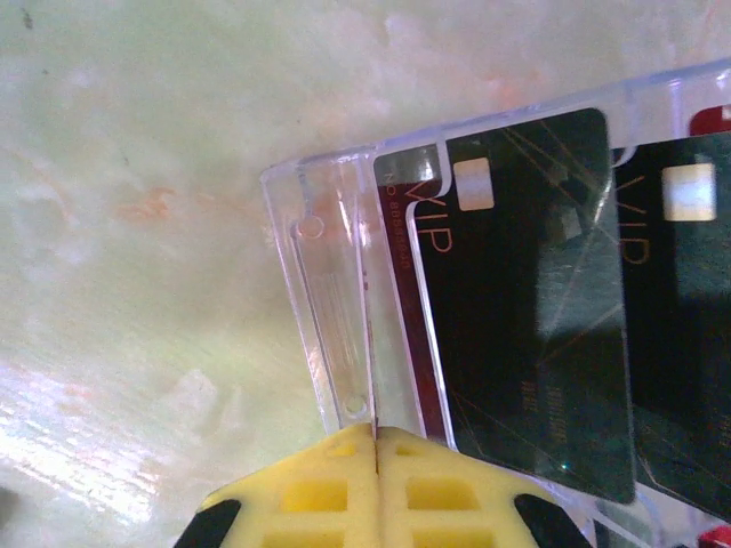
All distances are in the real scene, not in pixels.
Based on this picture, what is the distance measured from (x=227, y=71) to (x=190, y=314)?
0.069m

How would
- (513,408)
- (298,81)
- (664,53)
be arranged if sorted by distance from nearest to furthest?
(513,408) → (298,81) → (664,53)

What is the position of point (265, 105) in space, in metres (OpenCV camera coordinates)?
(-0.029, -0.048, 0.127)

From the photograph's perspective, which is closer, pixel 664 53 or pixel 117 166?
pixel 117 166

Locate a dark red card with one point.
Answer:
(402,297)

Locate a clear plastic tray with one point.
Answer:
[314, 308]

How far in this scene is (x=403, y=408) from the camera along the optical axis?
0.154 metres

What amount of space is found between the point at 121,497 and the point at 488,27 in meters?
0.186

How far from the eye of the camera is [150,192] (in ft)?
0.395

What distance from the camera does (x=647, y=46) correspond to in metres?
0.167

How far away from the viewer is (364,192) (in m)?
0.140

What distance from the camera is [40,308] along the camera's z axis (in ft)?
0.381

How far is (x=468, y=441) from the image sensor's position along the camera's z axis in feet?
0.394

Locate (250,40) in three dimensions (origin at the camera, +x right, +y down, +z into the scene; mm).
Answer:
(-33, -65, 122)

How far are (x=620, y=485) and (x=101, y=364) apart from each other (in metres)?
0.135

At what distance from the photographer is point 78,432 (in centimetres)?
12.4

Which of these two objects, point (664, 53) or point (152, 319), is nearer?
point (152, 319)

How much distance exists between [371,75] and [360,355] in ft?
0.291

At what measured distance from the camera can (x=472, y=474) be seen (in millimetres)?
70
